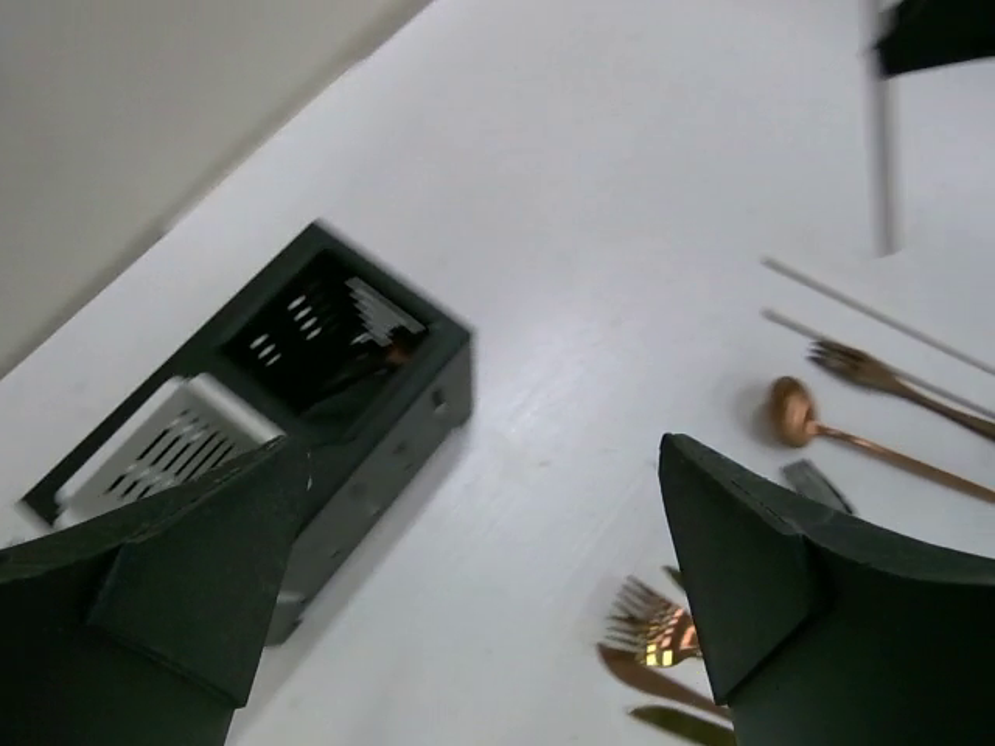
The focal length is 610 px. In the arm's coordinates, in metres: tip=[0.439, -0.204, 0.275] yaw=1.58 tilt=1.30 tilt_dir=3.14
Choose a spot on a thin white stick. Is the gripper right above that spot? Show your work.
Thin white stick: at (771, 314)
Where the gripper would land: (481, 570)
Error right in the image ≈ 0.217 m
Error up in the image ≈ 0.182 m
Image right, in the arm's axes = (cos(yaw), sin(yaw)) = (cos(1.58), sin(1.58)) = (-0.009, 1.000)
Image up, in the arm's axes = (-sin(yaw), cos(yaw)) = (-1.000, -0.009)
Move = error right * image right + error up * image up = 0.217 * (-0.009, 1.000) + 0.182 * (-1.000, -0.009) = (-0.184, 0.215) m
Goal = tip + move = (0.439, -0.204) + (-0.184, 0.215) = (0.255, 0.011) m
Distance to move = sqrt((-0.184)^2 + 0.215^2) = 0.283 m
Lined up (within 0.02 m)? 0.283 >= 0.02, so no
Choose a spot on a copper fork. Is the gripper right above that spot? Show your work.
Copper fork: at (855, 366)
Where the gripper would land: (481, 570)
Error right in the image ≈ 0.270 m
Error up in the image ≈ 0.139 m
Image right, in the arm's axes = (cos(yaw), sin(yaw)) = (cos(1.58), sin(1.58)) = (-0.009, 1.000)
Image up, in the arm's axes = (-sin(yaw), cos(yaw)) = (-1.000, -0.009)
Move = error right * image right + error up * image up = 0.270 * (-0.009, 1.000) + 0.139 * (-1.000, -0.009) = (-0.141, 0.269) m
Goal = tip + move = (0.439, -0.204) + (-0.141, 0.269) = (0.298, 0.065) m
Distance to move = sqrt((-0.141)^2 + 0.269^2) = 0.304 m
Lined up (within 0.02 m)? 0.304 >= 0.02, so no
